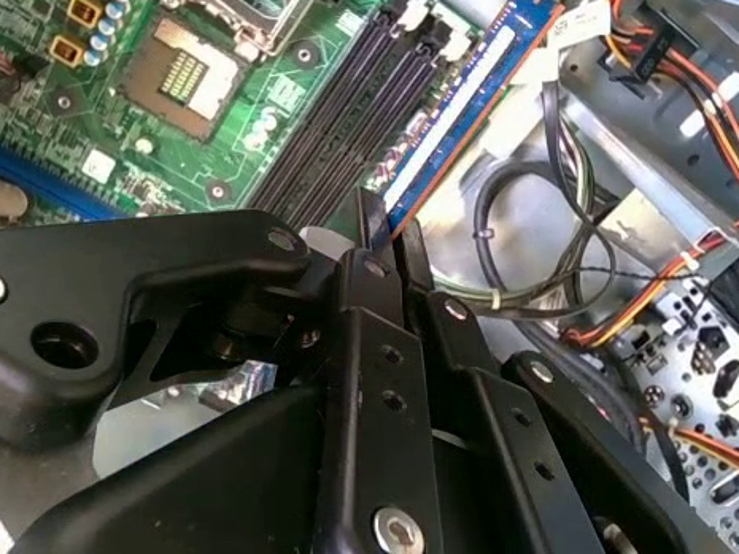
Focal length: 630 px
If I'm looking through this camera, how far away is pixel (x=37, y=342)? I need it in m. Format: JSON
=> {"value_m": 0.067}
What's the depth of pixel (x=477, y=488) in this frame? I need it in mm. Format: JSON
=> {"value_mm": 85}
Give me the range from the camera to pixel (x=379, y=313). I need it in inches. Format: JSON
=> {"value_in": 4.3}
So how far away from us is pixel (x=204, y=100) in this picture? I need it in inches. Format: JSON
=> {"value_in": 10.4}
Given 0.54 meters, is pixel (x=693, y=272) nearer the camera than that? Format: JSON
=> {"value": true}
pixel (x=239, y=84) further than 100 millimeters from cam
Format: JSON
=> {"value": true}
